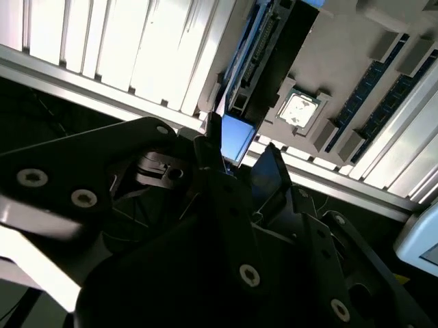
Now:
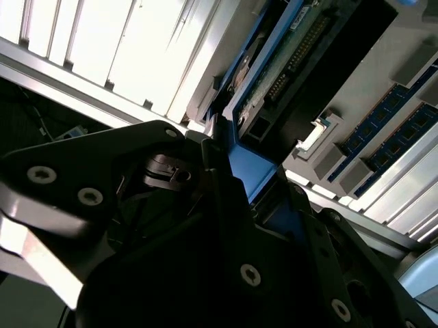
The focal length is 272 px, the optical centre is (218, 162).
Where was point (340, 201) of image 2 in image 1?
[340, 172]
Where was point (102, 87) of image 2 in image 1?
[126, 92]
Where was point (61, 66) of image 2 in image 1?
[93, 79]
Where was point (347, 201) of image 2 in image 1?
[347, 171]
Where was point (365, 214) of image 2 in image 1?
[365, 181]
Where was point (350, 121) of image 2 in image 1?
[338, 98]
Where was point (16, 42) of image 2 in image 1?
[57, 63]
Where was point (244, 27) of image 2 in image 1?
[238, 29]
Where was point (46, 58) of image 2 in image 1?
[80, 73]
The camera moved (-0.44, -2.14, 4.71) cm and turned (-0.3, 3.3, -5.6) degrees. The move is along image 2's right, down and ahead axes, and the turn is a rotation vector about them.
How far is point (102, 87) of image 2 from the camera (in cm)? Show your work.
In image 1: (126, 92)
Lens distortion: small
Without the rotation = (126, 92) rotated by (0.3, -3.3, 5.6) degrees = (116, 79)
Disparity in x = 116 - 102 = 14 px
Pixels from centre = 116 - 218 = -102 px
Depth = (focal length · move right - pixels from centre · move ahead) / disparity = (272 · (-0.44) - (-102) · 4.71) / 14 = (-119.68 - (-480.42)) / 14 = 360.74 / 14 = 25.8 cm
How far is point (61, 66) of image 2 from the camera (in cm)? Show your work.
In image 1: (93, 79)
Lens distortion: small
Without the rotation = (93, 79) rotated by (0.3, -3.3, 5.6) degrees = (82, 62)
Disparity in x = 82 - 61 = 21 px
Pixels from centre = 82 - 218 = -136 px
Depth = (focal length · move right - pixels from centre · move ahead) / disparity = (272 · (-0.44) - (-136) · 4.71) / 21 = (-119.68 - (-640.56)) / 21 = 520.88 / 21 = 24.8 cm
